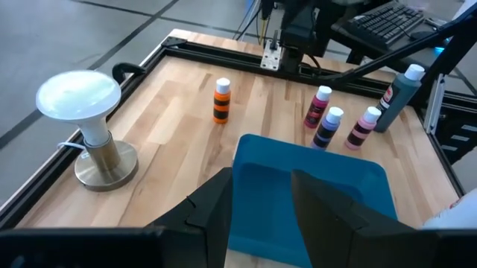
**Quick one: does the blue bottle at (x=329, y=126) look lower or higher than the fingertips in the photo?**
higher

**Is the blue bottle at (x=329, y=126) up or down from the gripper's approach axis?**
down

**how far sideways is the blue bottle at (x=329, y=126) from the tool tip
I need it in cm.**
16.0 right

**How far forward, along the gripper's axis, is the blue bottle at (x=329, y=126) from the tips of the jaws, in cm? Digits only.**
35.0

